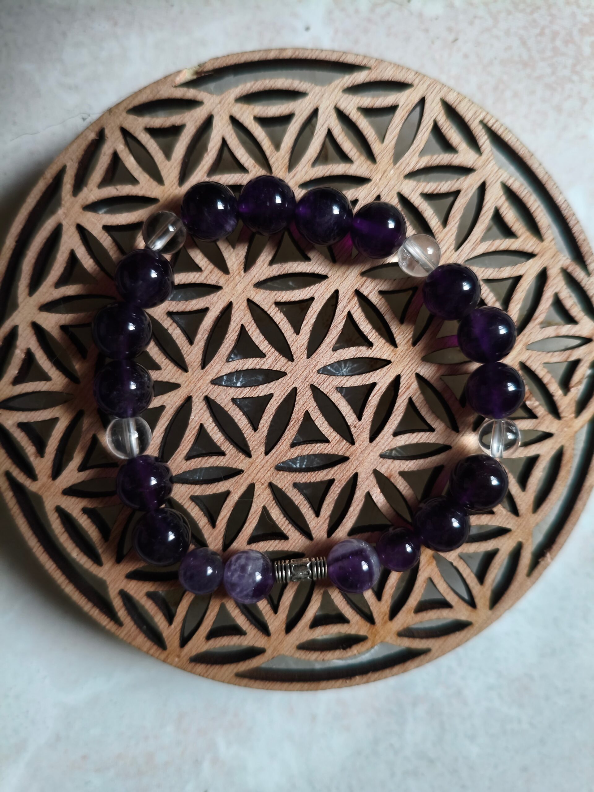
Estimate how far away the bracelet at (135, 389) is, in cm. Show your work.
Edges: (94, 389), (524, 389)
True span ≈ 6.7 cm
Span in the image = 524 - 94 = 430 px
Focal length ≈ 590 px
Depth = focal length · true span / span in the image = 590 · 6.7 / 430 = 9.2 cm
